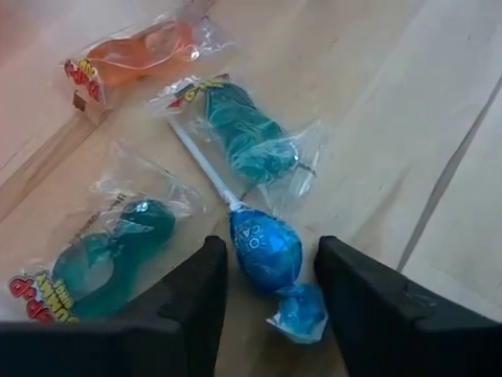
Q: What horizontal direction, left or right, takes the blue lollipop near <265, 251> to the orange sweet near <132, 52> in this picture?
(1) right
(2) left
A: (2)
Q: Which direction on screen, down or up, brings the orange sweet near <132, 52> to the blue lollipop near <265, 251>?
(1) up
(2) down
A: (2)
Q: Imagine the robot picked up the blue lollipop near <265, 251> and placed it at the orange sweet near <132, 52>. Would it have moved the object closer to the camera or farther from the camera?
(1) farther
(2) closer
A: (1)
